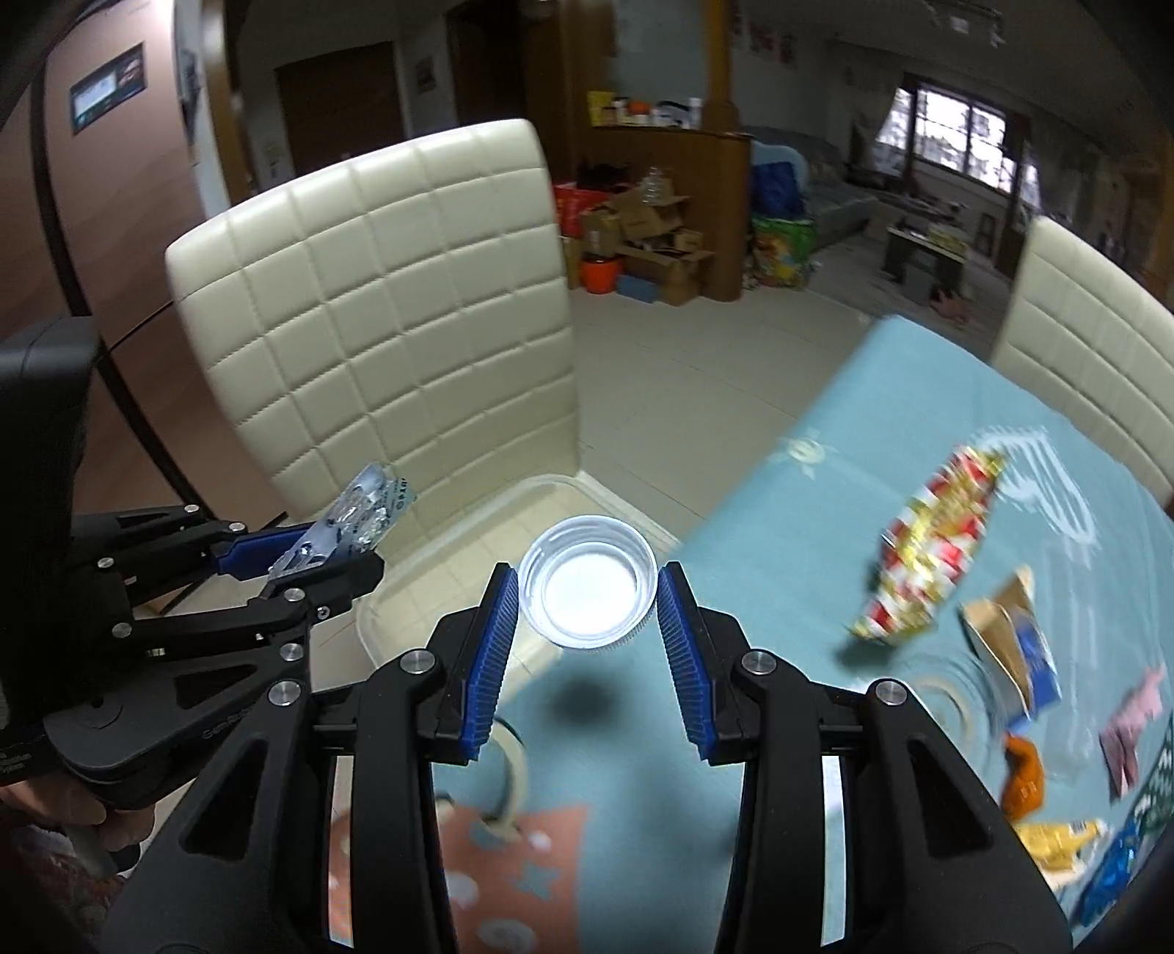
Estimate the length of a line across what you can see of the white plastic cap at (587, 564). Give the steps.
Actual size ≈ 4.0 cm
Endpoints: (583, 515), (594, 649)
Size in the image = √((594 - 583)² + (649 - 515)²) = 134 px
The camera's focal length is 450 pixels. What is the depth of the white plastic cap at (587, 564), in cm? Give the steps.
Distance from the camera = focal length · actual size / size in the image = 450 · 4.0 / 134 = 13.4 cm
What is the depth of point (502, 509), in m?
0.456
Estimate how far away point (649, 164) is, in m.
1.858
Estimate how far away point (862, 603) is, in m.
0.194
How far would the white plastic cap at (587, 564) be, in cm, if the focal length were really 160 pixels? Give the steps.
Distance from the camera = focal length · actual size / size in the image = 160 · 4.0 / 134 = 4.8 cm
